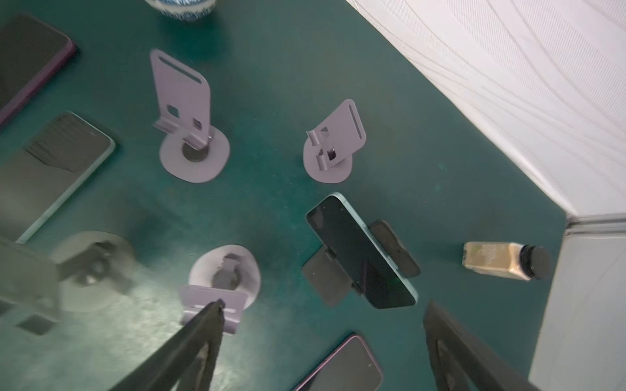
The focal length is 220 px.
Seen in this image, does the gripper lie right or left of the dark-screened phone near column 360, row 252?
left

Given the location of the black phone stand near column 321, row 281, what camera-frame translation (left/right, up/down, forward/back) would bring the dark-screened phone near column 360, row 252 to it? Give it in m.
left: 0.044, down: 0.055, forward: 0.062

